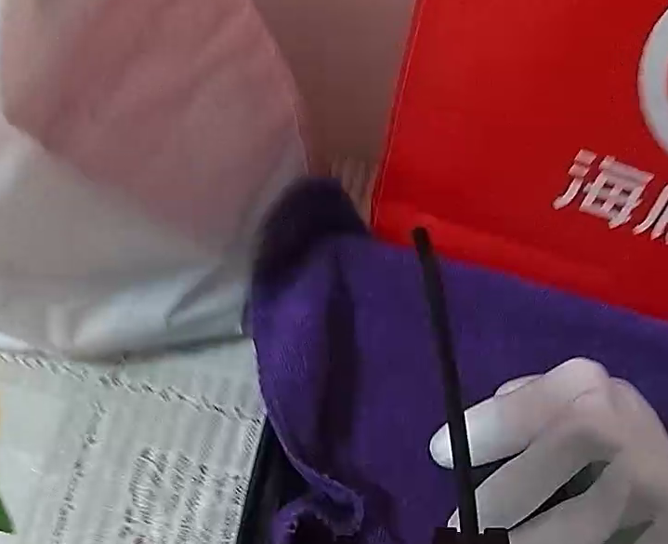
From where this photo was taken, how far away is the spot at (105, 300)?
0.192 m
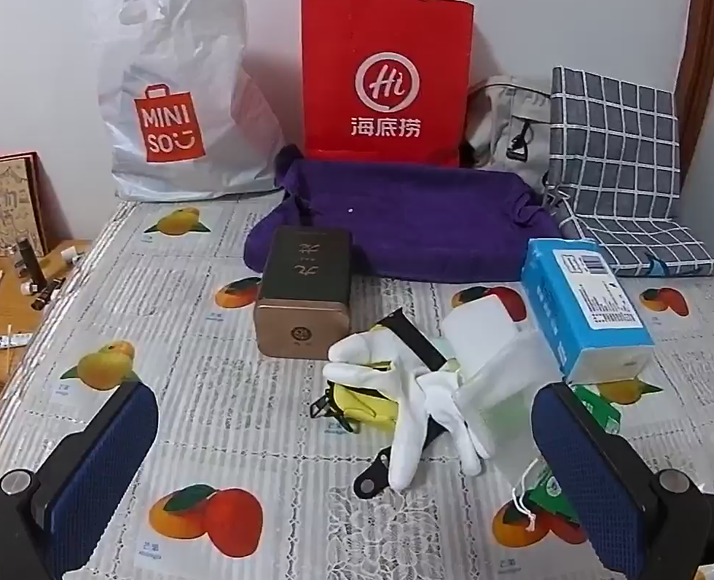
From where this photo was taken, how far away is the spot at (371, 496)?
0.301 m
